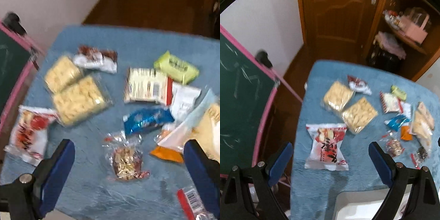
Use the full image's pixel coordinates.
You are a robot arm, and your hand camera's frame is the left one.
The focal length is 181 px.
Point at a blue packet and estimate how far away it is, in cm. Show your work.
Location: (148, 120)
Edges: (123, 127), (170, 111)
Apparent span = sqrt((170 - 123)^2 + (127 - 111)^2) = 50 px
Real span: about 7.8 cm
Depth = focal length * real span / apparent span = 181 * 7.8 / 50 = 28.2 cm
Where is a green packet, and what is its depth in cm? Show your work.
Location: (176, 66)
Edges: (158, 58), (194, 79)
Apparent span = sqrt((194 - 158)^2 + (79 - 58)^2) = 42 px
Real span: about 7.7 cm
Depth = focal length * real span / apparent span = 181 * 7.7 / 42 = 33.2 cm
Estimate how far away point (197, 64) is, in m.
0.325
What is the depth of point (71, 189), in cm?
26.8
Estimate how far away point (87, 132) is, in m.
0.307
